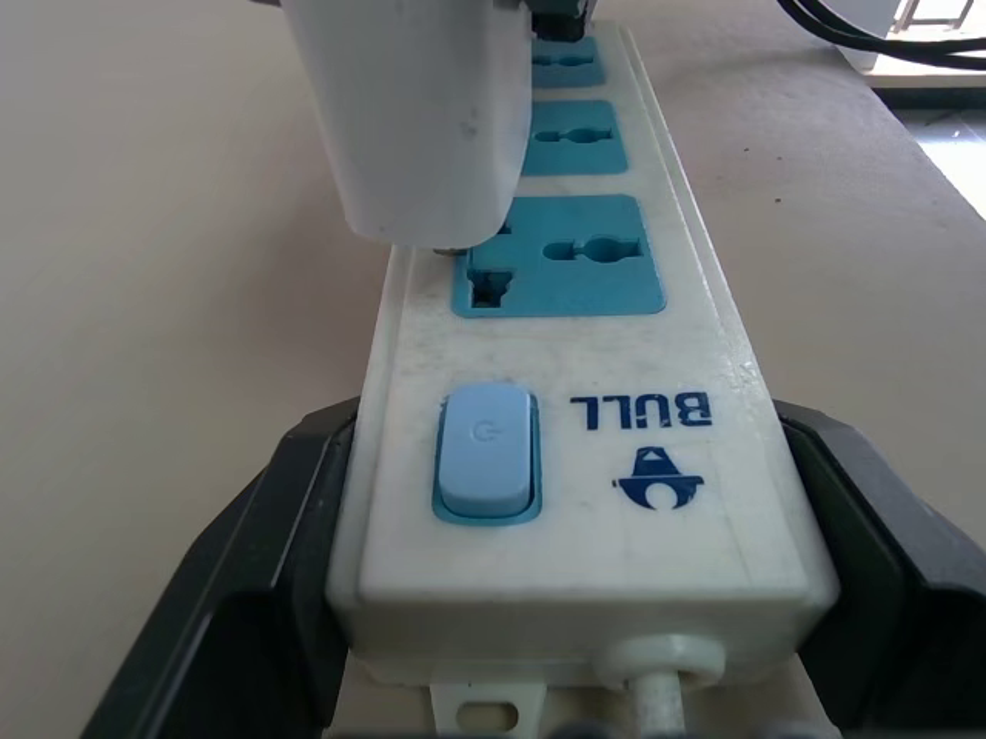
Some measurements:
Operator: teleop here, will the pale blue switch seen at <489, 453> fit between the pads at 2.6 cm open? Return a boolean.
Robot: True
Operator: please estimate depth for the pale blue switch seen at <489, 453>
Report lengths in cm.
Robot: The pale blue switch seen at <489, 453> sits about 7.2 cm away.
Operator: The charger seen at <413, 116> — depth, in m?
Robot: I'd say 0.069 m.
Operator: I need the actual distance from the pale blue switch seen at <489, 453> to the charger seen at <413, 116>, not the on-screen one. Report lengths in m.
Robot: Roughly 0.040 m in a straight line.
